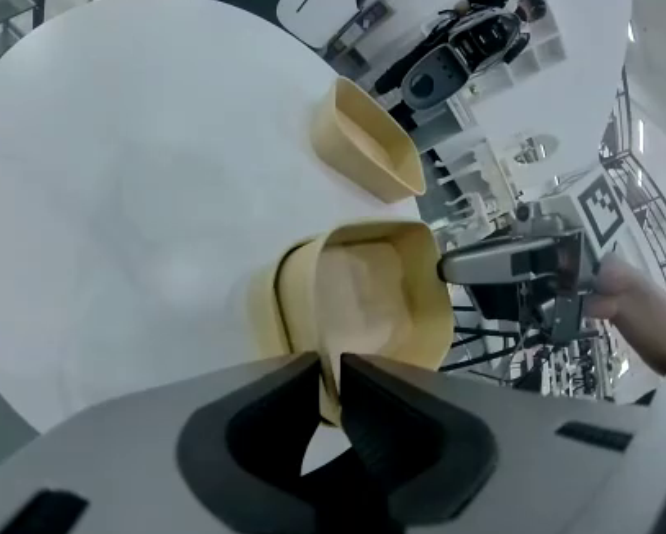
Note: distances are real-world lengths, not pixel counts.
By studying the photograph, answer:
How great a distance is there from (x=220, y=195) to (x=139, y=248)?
2.70 inches

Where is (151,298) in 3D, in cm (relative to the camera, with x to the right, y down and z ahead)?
(-10.7, 2.1, 12.7)

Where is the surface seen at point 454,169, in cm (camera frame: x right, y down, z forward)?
(149.7, -116.4, 271.3)

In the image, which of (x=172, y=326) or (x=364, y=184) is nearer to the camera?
(x=172, y=326)

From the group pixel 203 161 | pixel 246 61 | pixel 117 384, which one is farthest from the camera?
pixel 246 61

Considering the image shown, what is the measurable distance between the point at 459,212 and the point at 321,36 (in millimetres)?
2380

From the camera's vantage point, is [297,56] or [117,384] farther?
[297,56]

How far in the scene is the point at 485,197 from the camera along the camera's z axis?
278.0 centimetres

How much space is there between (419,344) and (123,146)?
0.874ft

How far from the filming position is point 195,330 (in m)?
0.142

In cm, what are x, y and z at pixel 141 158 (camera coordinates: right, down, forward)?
(-12.8, -7.0, 12.9)

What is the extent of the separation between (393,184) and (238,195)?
0.179 metres

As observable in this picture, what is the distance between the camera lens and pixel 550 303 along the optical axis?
19.3 centimetres

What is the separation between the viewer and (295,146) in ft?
0.759

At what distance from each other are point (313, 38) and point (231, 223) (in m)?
1.485

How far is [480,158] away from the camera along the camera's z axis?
2.403 meters

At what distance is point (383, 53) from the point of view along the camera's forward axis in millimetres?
1837

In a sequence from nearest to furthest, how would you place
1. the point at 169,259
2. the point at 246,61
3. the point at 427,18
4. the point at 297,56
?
the point at 169,259, the point at 246,61, the point at 297,56, the point at 427,18

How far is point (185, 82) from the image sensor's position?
0.155m

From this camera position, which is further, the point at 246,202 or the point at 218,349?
the point at 246,202

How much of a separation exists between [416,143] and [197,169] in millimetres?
2663

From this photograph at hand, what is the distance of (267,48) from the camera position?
233 millimetres

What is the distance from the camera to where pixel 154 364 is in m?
0.120
